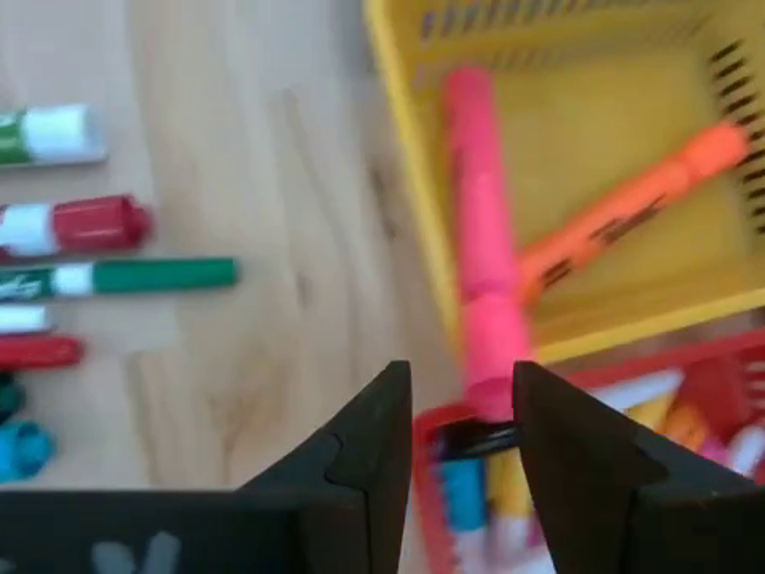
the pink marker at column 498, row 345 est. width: 0.016 m.
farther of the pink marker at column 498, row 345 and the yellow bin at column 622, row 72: The yellow bin.
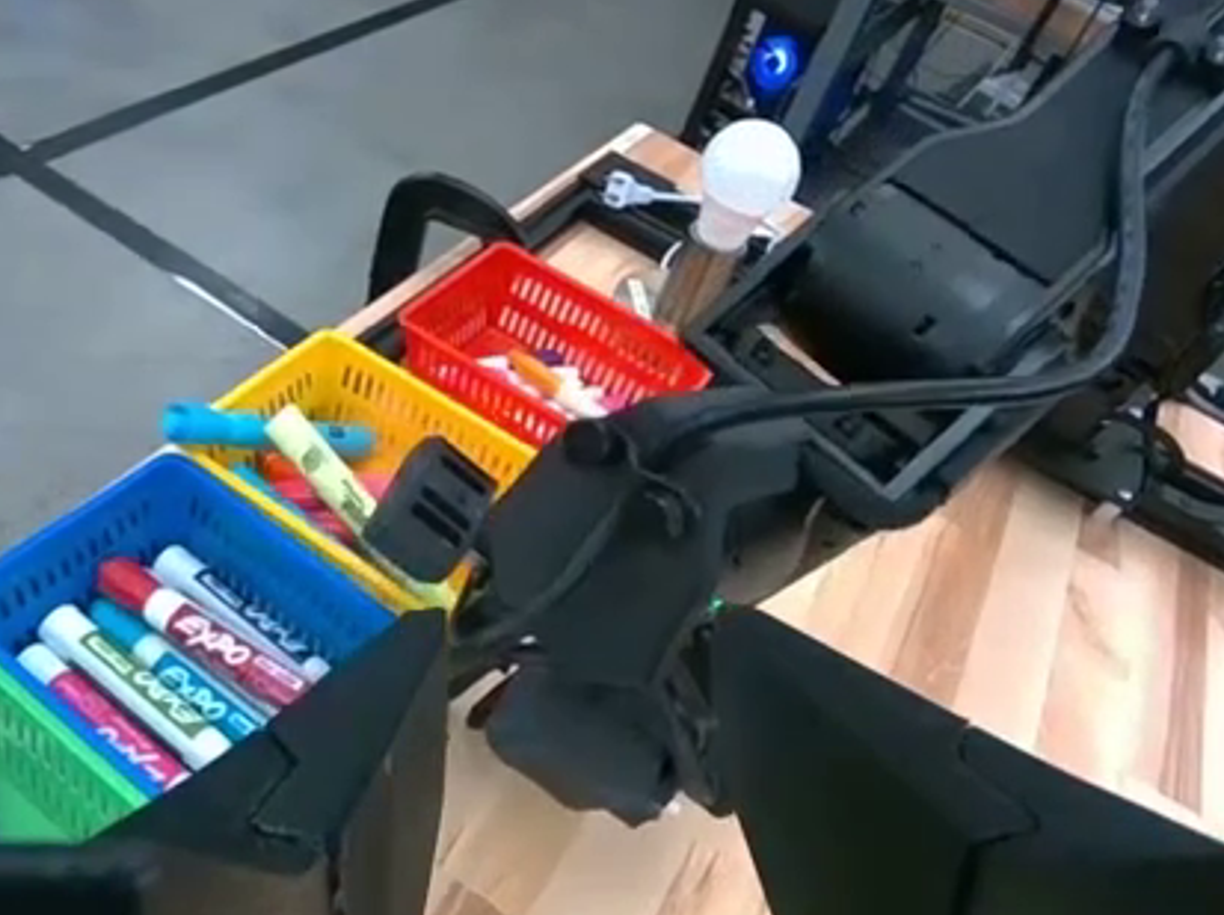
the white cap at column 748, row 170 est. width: 0.052 m.
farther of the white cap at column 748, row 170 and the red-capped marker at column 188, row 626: The white cap.
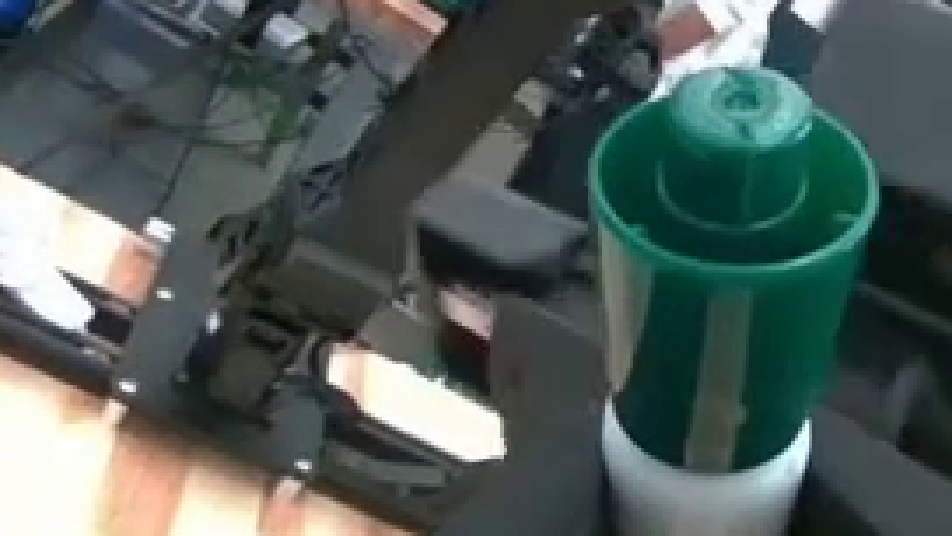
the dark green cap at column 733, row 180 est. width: 0.017 m.
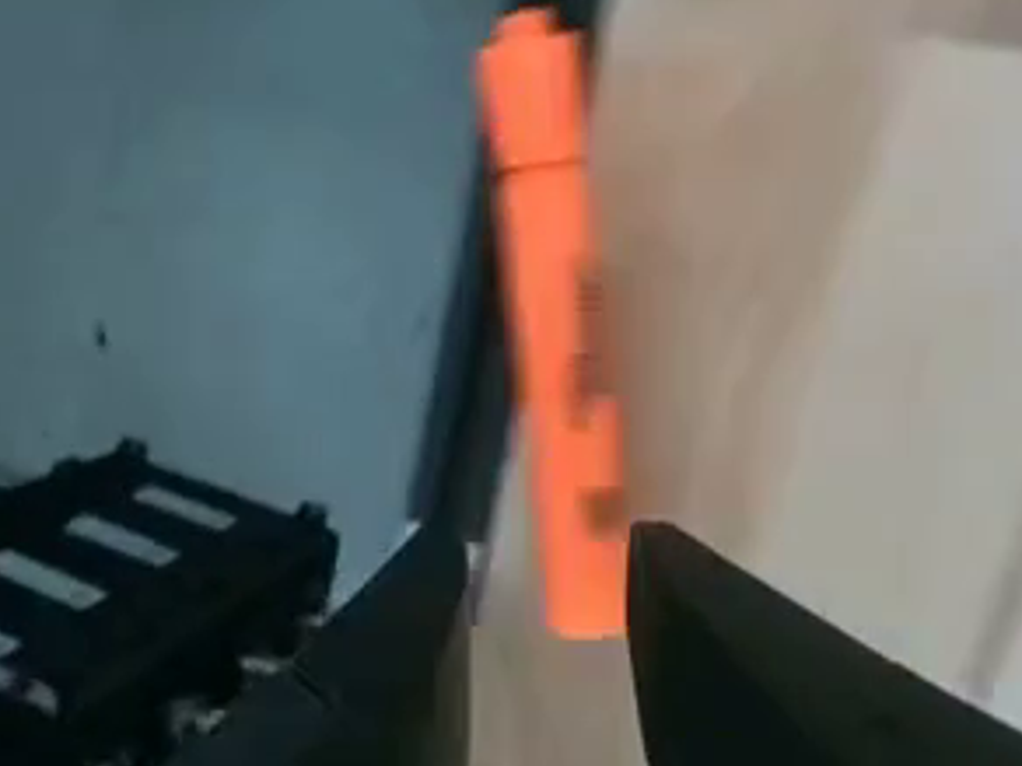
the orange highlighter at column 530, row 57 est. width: 0.017 m.
